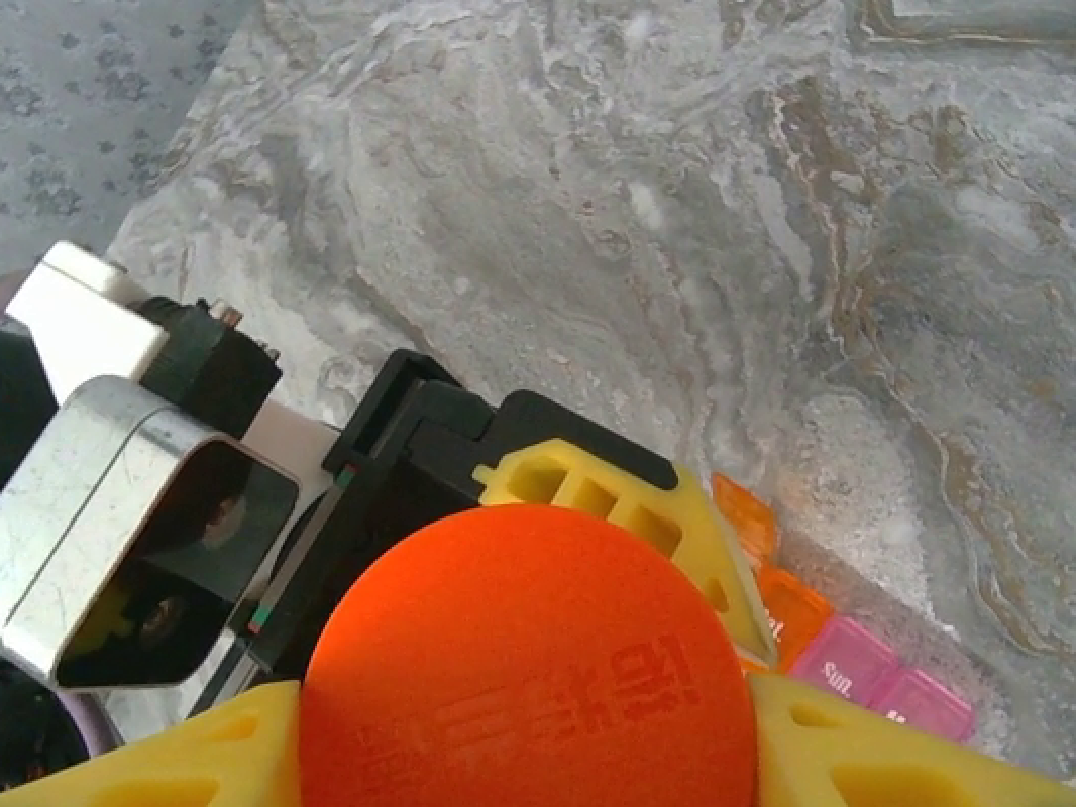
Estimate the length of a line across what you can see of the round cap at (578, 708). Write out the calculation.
Real span ≈ 4.7 cm
Edges: (299, 708), (751, 708)
Apparent span = 751 - 299 = 452 px
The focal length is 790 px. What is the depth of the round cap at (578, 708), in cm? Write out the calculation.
Depth = focal length * real span / apparent span = 790 * 4.7 / 452 = 8.2 cm
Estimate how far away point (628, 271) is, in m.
0.40
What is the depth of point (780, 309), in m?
0.36
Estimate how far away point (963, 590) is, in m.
0.29
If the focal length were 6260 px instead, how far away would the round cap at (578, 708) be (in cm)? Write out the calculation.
Depth = focal length * real span / apparent span = 6260 * 4.7 / 452 = 65.1 cm
